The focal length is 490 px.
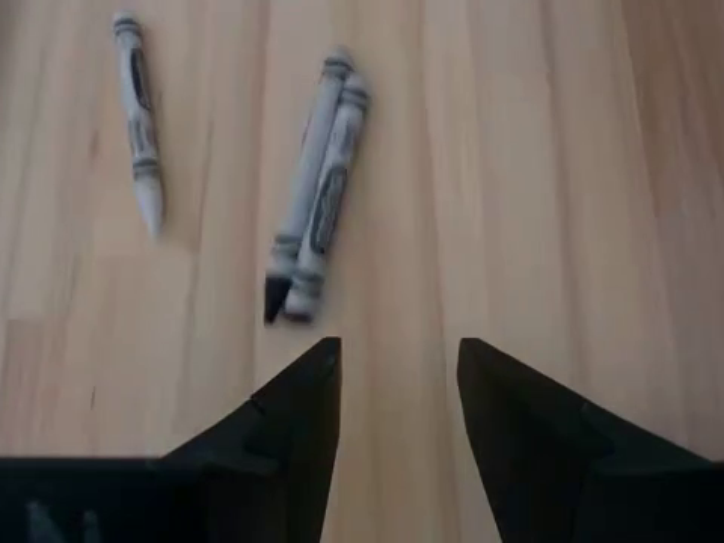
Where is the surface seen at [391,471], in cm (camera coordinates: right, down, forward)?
(0.8, 5.3, 13.0)

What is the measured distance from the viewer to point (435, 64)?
0.512ft

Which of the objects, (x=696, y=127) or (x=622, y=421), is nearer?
(x=622, y=421)

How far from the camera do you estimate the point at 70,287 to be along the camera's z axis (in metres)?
0.165

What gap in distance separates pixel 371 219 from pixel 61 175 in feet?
0.387

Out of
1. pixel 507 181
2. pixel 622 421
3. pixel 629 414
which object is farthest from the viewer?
pixel 507 181

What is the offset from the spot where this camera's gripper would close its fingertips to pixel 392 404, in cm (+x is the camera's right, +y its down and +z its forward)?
(-0.2, 1.6, 2.4)

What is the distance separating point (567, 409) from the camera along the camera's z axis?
0.071 m

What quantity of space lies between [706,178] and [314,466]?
12.8cm

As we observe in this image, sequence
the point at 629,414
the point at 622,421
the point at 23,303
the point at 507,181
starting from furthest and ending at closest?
the point at 23,303, the point at 507,181, the point at 629,414, the point at 622,421

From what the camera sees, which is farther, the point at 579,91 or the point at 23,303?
the point at 23,303

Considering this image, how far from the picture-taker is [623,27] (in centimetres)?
14.6

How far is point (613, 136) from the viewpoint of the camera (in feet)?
0.454

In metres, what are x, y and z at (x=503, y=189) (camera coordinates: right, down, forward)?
(0.041, -0.024, 0.142)

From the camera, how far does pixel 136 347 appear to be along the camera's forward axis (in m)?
0.154

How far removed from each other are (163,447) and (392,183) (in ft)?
0.344

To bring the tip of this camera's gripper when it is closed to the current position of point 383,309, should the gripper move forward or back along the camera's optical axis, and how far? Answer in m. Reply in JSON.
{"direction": "forward", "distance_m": 0.031}

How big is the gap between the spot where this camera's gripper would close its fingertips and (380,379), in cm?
2.9

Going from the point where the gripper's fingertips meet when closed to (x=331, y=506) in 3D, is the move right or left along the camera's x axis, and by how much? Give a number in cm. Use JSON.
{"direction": "left", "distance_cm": 1.9}

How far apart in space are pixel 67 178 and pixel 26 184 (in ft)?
0.058

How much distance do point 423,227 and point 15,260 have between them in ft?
0.473

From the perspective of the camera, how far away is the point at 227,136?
0.166 m

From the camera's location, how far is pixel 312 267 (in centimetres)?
14.2

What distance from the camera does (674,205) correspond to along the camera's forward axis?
0.428 feet

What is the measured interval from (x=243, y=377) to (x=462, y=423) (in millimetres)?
64

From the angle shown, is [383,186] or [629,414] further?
[383,186]

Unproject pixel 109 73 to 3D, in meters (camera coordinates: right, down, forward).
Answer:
(-0.096, -0.075, 0.185)
